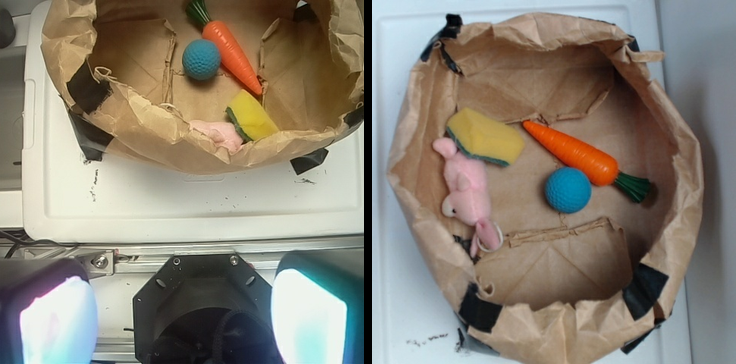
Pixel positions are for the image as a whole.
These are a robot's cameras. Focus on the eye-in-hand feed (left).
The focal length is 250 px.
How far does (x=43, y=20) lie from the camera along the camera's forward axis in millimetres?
286

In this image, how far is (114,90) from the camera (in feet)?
0.53

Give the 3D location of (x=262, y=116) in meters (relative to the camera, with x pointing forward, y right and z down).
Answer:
(0.250, 0.080, -0.065)

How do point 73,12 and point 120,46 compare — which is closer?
point 73,12

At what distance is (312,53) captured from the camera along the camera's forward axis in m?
0.28

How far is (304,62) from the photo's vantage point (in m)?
0.29

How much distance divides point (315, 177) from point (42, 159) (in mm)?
308

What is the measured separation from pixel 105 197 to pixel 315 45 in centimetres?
29.1

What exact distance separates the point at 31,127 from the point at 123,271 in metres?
0.20

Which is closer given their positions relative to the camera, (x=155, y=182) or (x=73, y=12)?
(x=73, y=12)

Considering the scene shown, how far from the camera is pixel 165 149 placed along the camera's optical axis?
0.559ft

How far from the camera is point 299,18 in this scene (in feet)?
0.91

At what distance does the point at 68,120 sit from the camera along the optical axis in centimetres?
28.0

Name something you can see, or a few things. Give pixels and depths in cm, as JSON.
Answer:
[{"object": "bench", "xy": [194, 208], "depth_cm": 27.6}]

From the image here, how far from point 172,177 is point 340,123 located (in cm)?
16.7

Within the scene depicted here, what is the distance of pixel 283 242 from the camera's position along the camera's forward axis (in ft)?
0.90

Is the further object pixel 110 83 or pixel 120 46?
pixel 120 46

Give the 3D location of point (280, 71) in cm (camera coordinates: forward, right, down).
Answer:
(28.8, 11.5, -12.8)
